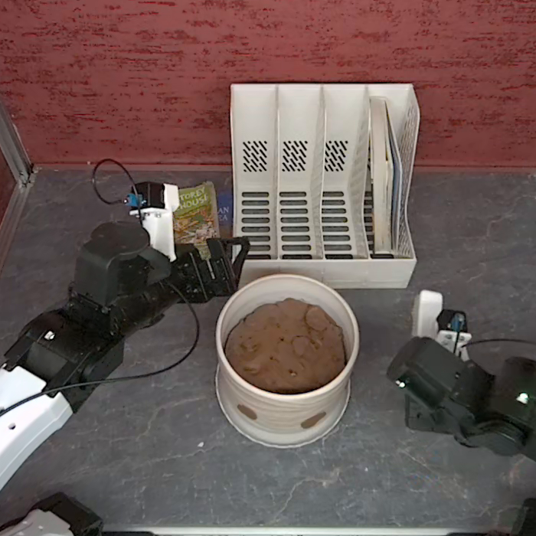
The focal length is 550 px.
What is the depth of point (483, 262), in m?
1.087
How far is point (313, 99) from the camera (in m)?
1.007
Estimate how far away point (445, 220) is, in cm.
115.1
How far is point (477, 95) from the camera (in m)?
1.119
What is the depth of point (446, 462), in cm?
84.9
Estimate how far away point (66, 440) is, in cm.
86.2
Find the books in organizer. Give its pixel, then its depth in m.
(386, 168), 0.918 m
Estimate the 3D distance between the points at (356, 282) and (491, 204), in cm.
37.6
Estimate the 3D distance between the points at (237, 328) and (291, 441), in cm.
18.8
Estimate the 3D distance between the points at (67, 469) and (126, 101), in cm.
68.6
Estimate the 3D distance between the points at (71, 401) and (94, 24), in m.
0.729
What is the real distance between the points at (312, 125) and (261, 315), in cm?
37.9
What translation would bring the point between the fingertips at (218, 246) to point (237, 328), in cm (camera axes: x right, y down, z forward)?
1.8, 13.8, 15.6
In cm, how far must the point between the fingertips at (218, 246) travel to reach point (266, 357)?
21.1
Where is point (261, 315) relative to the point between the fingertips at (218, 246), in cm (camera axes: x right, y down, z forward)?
5.5, 11.9, 17.0
